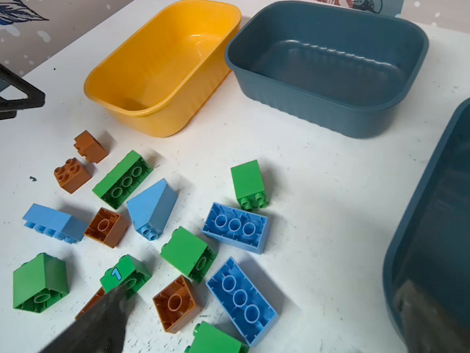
<question>If the wrist camera were aimed at the green lego at (x=41, y=287), which way should it pan to aim at the green brick at (x=131, y=171), left or right?</question>
<answer>right</answer>
<question>Which appears later when sweeping across the photo from left to right, the green brick at (x=131, y=171) or the green lego at (x=41, y=287)?</question>
<answer>the green brick</answer>
